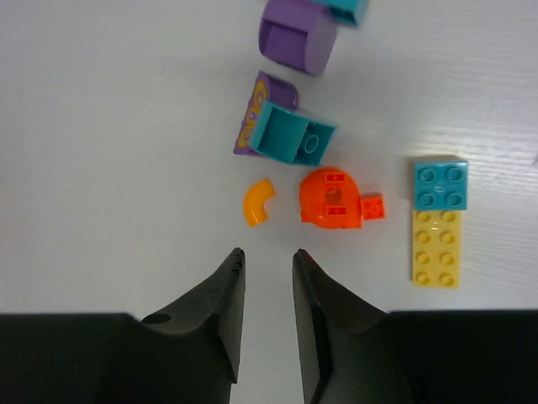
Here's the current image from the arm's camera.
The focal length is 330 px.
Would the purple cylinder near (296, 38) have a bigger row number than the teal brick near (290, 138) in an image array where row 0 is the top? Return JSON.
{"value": "no"}

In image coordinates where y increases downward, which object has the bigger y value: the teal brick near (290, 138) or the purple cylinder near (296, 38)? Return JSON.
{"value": "the teal brick"}

